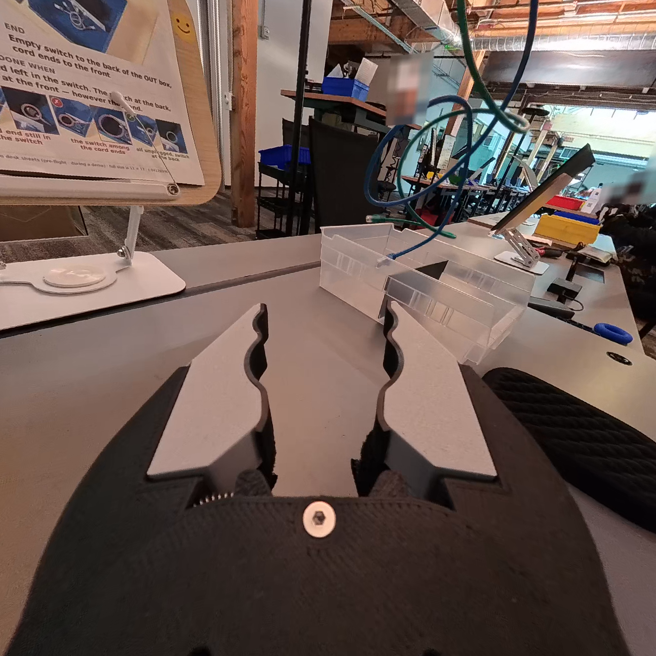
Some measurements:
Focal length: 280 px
The camera's distance to the spot at (x=622, y=231) comes out to one hundred sixty-two centimetres.
From the viewpoint of this photo, the spot at (x=209, y=651) is four centimetres away.
The direct distance between the spot at (x=209, y=651) and the spot at (x=624, y=493) works out to thirty-four centimetres.
The distance from the camera to the spot at (x=624, y=493) is twenty-three centimetres.
The direct distance between the spot at (x=139, y=62) and the spot at (x=181, y=270) works out to twenty-five centimetres.
The camera sees the spot at (x=181, y=270) at a depth of forty-five centimetres.
